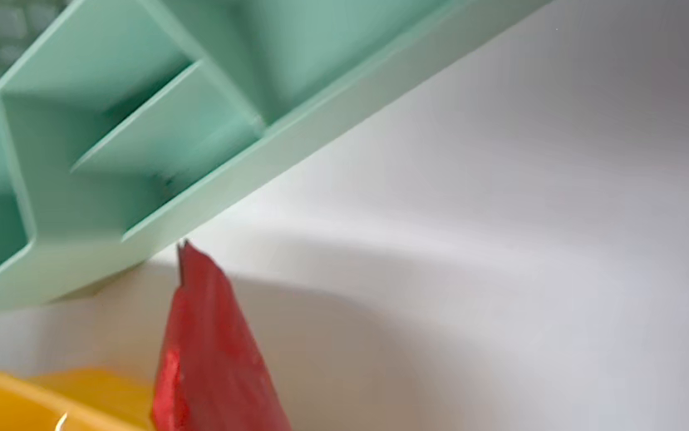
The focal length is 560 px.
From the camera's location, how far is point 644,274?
20.0cm

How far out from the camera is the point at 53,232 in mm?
203

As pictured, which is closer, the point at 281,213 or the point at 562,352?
the point at 562,352

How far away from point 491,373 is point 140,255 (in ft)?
0.52

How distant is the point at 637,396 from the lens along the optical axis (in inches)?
7.93

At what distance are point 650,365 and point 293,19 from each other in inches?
6.38

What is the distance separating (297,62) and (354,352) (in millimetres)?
111

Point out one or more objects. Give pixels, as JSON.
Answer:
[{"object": "red tea bag", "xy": [227, 376]}]

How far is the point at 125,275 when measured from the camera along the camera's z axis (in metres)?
0.28

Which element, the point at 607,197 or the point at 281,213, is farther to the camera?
the point at 281,213

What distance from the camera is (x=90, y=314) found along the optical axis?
0.29 metres

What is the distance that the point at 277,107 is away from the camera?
0.22m

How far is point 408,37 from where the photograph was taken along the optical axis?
183mm

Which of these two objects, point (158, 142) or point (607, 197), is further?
point (158, 142)

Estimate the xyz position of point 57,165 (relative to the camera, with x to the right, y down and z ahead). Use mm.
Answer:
(-120, -20, 214)

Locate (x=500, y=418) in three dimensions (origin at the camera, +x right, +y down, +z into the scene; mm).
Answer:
(51, 65, 215)

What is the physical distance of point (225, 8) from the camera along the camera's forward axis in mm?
220
